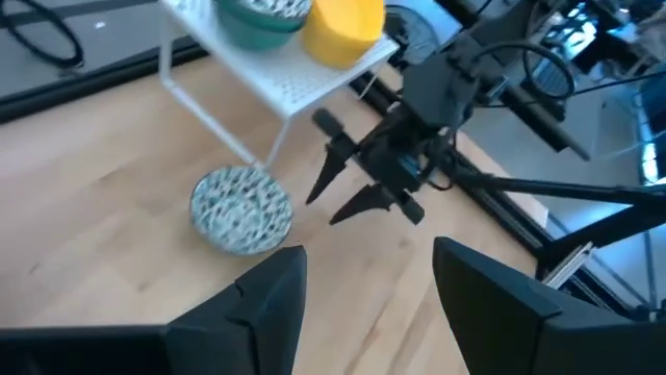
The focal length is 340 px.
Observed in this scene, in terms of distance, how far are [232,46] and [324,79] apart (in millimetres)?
123

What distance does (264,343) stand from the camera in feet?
0.215

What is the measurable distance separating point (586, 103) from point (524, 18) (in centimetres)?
99.8

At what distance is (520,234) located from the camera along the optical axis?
2.269 ft

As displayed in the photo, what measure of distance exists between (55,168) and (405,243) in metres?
0.480

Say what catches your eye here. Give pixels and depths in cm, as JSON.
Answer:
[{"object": "bowl", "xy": [241, 209], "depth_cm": 40.5}]

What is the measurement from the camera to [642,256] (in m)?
2.774

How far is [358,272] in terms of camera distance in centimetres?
48.6

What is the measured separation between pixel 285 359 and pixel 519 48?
1.319ft

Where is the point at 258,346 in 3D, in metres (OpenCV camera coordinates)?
(-0.014, 0.029, 0.062)

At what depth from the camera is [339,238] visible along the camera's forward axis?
50.3 centimetres

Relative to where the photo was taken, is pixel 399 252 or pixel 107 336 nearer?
pixel 107 336

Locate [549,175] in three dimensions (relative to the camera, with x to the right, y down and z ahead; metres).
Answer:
(1.748, -0.127, 2.731)

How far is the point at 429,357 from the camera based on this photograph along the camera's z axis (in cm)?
46.5

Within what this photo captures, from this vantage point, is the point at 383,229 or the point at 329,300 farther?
the point at 383,229

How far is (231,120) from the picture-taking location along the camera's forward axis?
0.525 m

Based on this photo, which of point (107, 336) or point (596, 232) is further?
point (596, 232)

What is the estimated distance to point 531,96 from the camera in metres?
0.954
